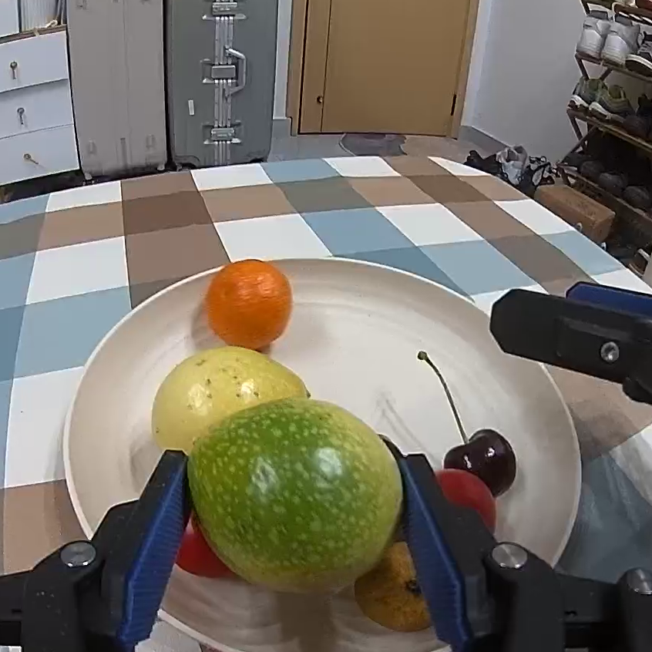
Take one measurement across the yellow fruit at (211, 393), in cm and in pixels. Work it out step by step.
Physical size ≈ 4.6 cm
Edges: (151, 422), (277, 362)
Apparent size = √((277 − 151)² + (422 − 362)²) = 140 px
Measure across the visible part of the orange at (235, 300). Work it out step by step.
Physical size ≈ 4.0 cm
Edges: (205, 294), (291, 312)
Apparent size = √((291 − 205)² + (312 − 294)²) = 88 px
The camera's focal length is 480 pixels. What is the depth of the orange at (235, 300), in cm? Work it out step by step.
Depth = focal length × physical size / apparent size = 480 × 4.0 / 88 = 21.8 cm
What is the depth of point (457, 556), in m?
0.08
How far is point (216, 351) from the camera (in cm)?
15.3
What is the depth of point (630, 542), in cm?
15.1
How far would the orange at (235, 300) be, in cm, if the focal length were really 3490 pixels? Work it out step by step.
Depth = focal length × physical size / apparent size = 3490 × 4.0 / 88 = 158.6 cm
